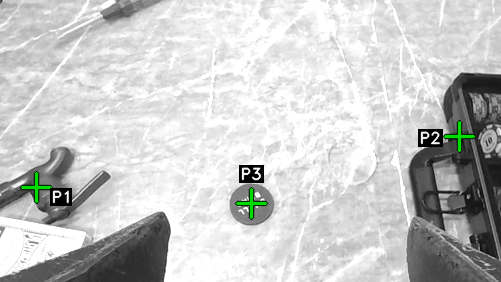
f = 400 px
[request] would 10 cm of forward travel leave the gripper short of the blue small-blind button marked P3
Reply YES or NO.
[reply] YES.
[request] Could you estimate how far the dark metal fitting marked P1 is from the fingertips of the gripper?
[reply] Roughly 36.5 cm.
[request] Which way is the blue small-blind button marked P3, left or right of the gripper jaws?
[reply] Left.
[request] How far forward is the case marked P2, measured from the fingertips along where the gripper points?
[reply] Roughly 24.4 cm.
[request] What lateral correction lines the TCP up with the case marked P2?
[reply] Right: 18.1 cm.
